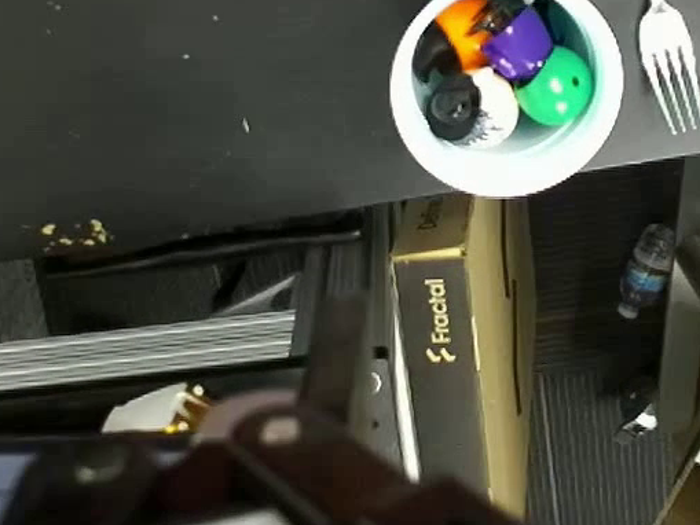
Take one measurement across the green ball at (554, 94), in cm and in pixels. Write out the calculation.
Physical size ≈ 3.3 cm
Edge pixels: (533, 119), (584, 62)
Apparent size = sqrt((584 - 533)^2 + (119 - 62)^2) = 76 px
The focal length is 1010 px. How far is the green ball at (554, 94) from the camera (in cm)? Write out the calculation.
Depth = focal length * physical size / apparent size = 1010 * 3.3 / 76 = 43.9 cm
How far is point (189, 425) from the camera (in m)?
0.479
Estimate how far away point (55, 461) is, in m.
0.107
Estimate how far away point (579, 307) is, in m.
1.461
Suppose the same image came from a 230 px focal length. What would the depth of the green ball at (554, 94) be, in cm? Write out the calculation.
Depth = focal length * physical size / apparent size = 230 * 3.3 / 76 = 10.0 cm
